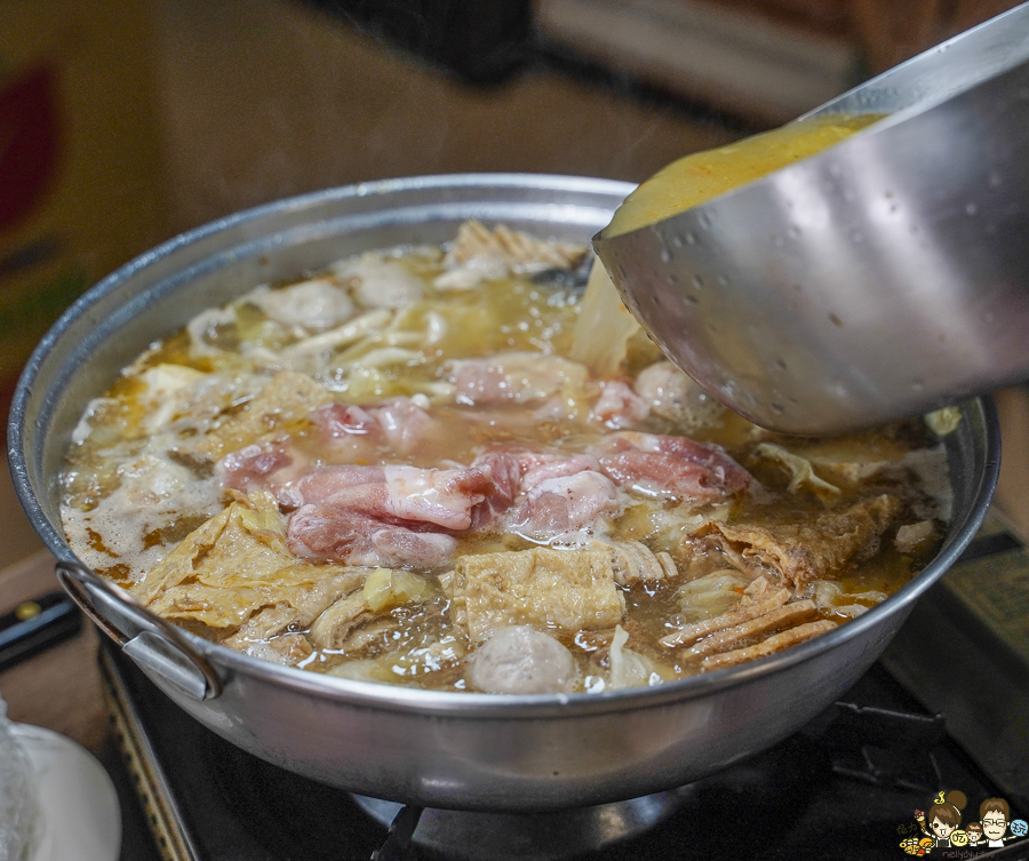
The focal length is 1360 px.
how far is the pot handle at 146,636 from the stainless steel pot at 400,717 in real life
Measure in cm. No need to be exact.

7 centimeters

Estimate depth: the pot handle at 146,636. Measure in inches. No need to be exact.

14 inches

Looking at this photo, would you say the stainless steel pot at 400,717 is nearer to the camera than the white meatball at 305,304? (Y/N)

Y

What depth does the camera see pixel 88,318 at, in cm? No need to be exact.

49 centimeters

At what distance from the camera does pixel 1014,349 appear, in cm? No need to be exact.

35 centimeters

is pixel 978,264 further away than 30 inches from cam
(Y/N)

N

